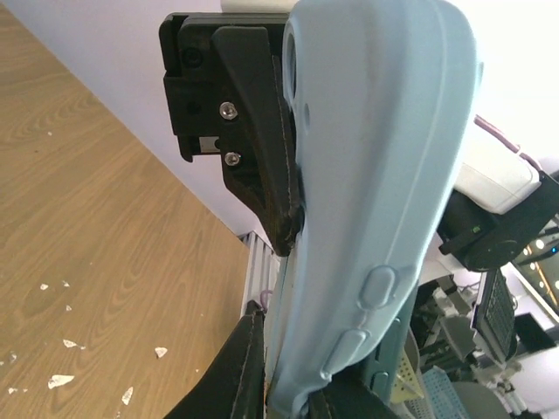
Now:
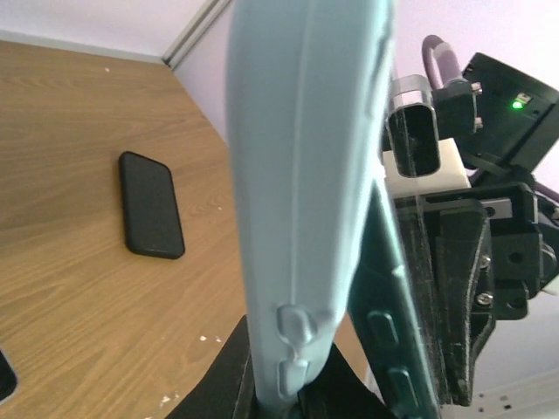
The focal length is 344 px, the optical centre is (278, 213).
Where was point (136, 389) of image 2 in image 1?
out of view
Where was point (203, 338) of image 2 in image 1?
[44, 286]
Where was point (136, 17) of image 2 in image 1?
out of view
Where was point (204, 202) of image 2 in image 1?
[24, 126]
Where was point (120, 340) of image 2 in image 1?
out of view
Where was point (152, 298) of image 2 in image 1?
out of view
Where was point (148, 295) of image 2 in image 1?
out of view
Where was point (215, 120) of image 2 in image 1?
[27, 18]
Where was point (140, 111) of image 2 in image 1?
out of view
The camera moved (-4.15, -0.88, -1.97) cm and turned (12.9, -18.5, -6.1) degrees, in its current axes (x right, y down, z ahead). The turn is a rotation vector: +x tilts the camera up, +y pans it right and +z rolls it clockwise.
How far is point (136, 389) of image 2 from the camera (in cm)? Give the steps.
Same point in image 1: out of view, so can't triangulate
Estimated depth ≈ 30.6 cm
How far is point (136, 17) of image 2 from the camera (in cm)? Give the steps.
Same point in image 1: out of view, so can't triangulate
Estimated depth ≈ 57.0 cm
